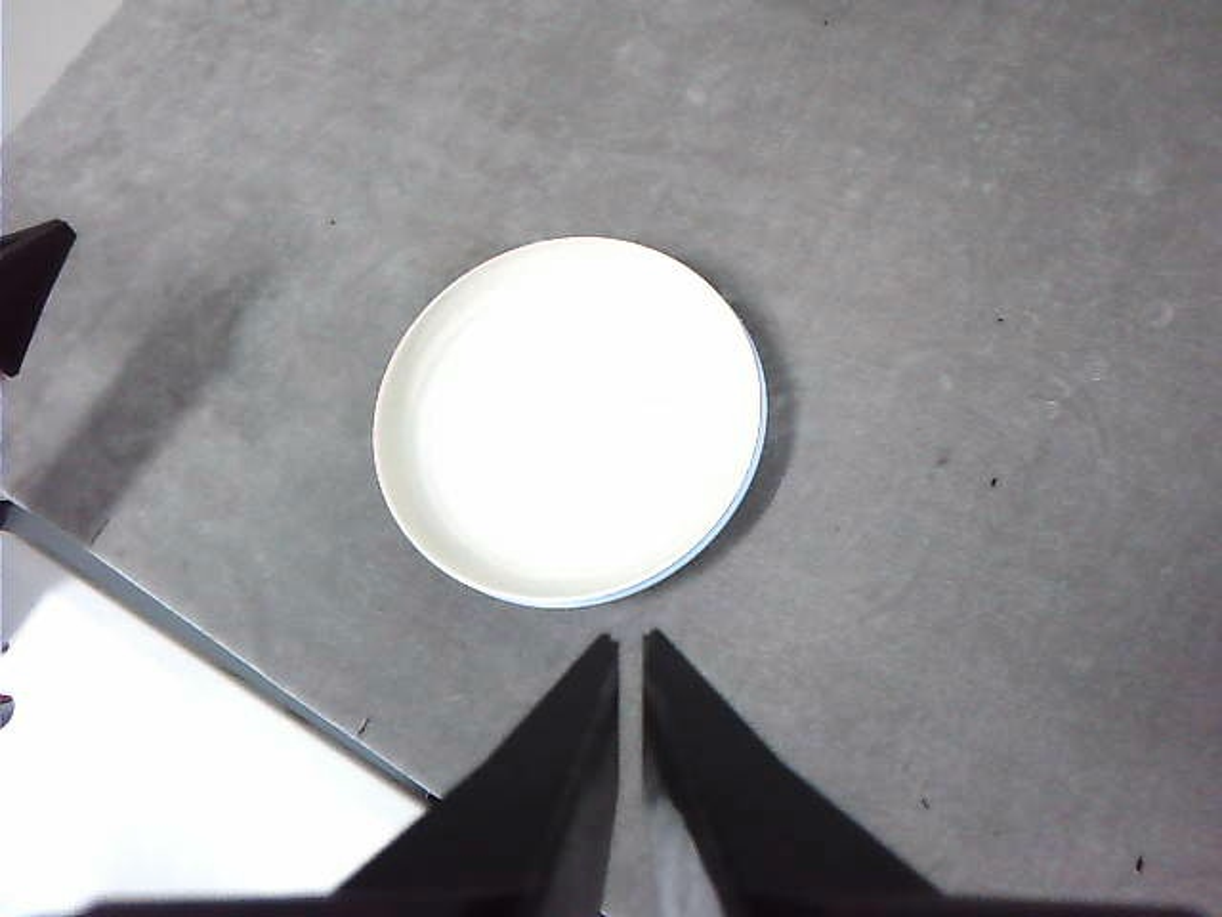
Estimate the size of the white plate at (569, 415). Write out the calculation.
True size ≈ 20.3 cm
Opposite edges: (430, 562), (707, 285)
Apparent size = √((707 − 430)² + (562 − 285)²) = 392 px
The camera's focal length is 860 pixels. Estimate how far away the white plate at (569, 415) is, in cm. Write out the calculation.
Distance from the camera = focal length × true size ÷ apparent size = 860 × 20.3 ÷ 392 = 44.5 cm
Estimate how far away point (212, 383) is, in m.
0.547
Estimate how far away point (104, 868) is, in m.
0.441
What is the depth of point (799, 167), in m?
0.506
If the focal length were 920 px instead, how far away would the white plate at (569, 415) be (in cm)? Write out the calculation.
Distance from the camera = focal length × true size ÷ apparent size = 920 × 20.3 ÷ 392 = 47.6 cm
